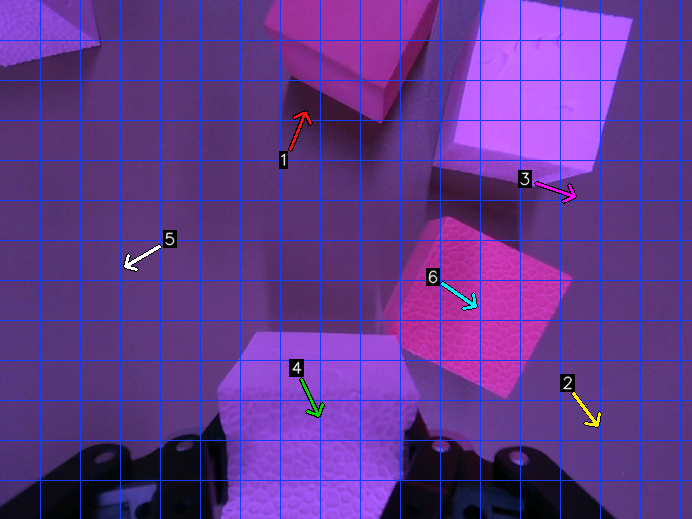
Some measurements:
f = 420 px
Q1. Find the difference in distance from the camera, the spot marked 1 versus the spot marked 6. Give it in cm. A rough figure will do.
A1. 6 cm

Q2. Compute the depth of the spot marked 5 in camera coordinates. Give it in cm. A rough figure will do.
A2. 25 cm

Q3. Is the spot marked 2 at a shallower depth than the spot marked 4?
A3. no

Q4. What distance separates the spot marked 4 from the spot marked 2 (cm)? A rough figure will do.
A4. 20 cm

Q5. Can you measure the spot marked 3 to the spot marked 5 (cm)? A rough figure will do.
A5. 26 cm

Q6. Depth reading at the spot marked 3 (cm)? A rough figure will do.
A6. 23 cm

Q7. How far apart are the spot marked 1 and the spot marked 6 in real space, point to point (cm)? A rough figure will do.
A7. 14 cm

